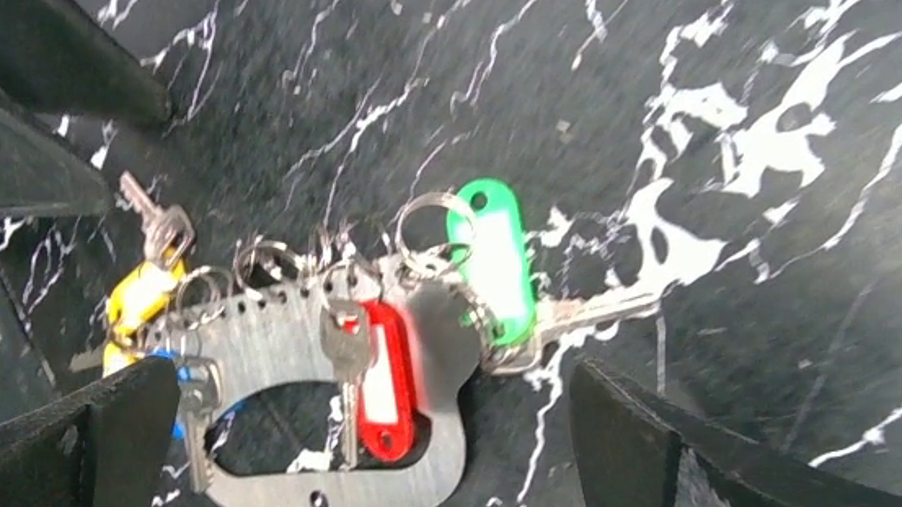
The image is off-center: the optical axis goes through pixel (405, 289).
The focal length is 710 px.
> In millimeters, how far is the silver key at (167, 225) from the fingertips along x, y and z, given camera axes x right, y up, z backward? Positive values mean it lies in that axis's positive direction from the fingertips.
(-88, 43, -134)
